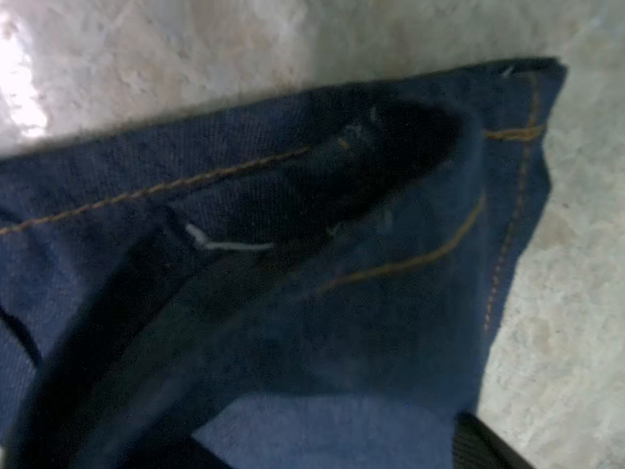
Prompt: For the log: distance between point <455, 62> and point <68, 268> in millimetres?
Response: 101 mm.

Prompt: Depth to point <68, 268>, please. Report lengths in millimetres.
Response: 82 mm.

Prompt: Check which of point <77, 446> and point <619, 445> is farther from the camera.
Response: Point <619, 445>.

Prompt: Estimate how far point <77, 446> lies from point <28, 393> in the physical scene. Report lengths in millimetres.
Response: 26 mm.

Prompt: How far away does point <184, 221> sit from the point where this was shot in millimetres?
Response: 86 mm.

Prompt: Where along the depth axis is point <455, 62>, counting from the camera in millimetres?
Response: 84 mm.

